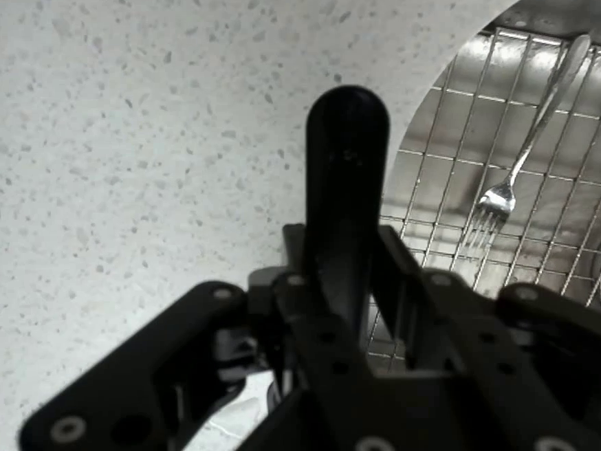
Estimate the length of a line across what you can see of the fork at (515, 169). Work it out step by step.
Actual size ≈ 19.6 cm
Edges: (466, 256), (590, 39)
Size in pixels = √((590 - 466)² + (256 - 39)²) = 250 px
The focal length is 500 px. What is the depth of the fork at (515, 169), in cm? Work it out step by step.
Distance from the camera = focal length × actual size / size in pixels = 500 × 19.6 / 250 = 39.2 cm
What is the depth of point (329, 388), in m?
0.083
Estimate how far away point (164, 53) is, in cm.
18.6
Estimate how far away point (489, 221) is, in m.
0.434
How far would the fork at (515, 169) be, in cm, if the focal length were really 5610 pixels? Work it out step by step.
Distance from the camera = focal length × actual size / size in pixels = 5610 × 19.6 / 250 = 439.8 cm
